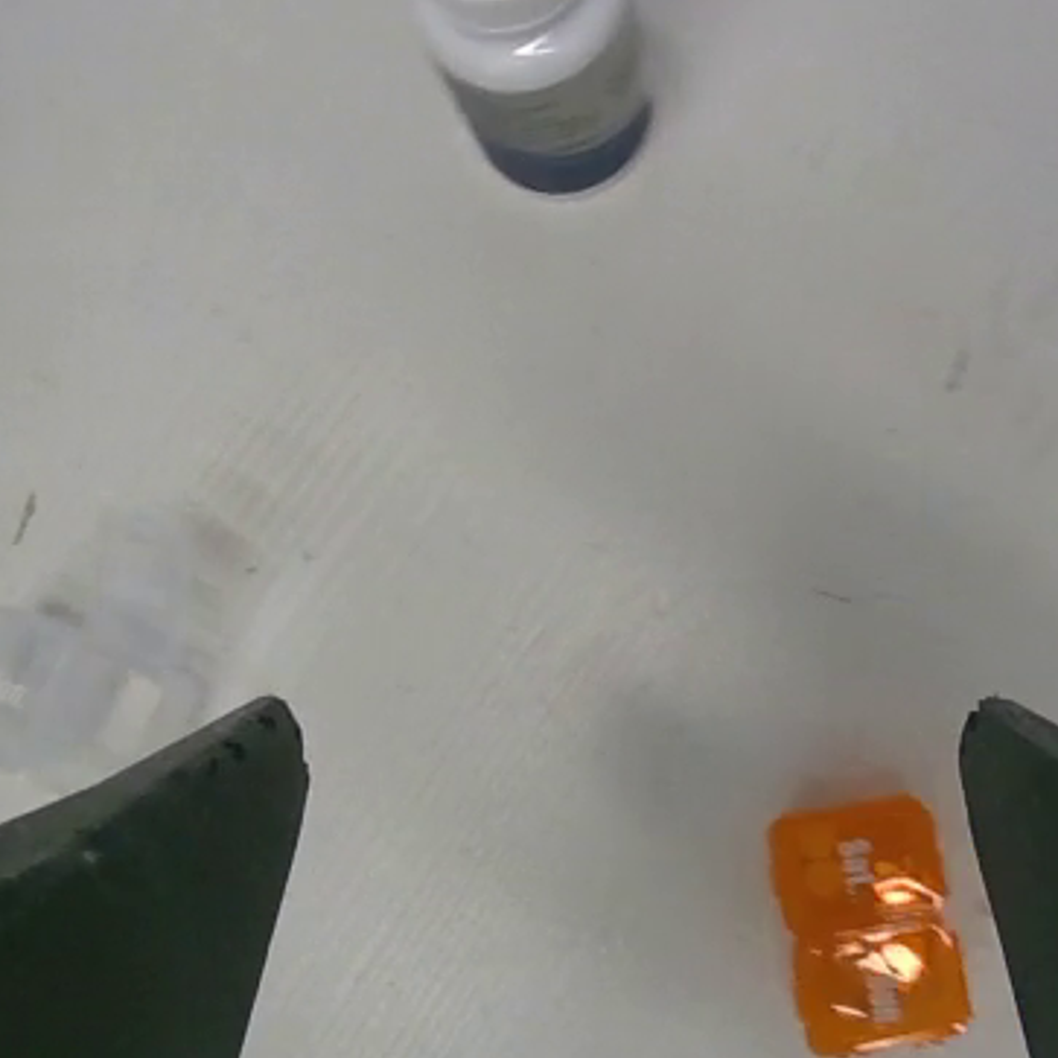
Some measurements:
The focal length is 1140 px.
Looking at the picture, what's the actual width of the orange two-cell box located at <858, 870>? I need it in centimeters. 3.5
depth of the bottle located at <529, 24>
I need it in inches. 9.5
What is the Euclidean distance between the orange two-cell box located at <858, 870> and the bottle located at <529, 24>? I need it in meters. 0.204
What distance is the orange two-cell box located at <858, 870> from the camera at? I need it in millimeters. 269
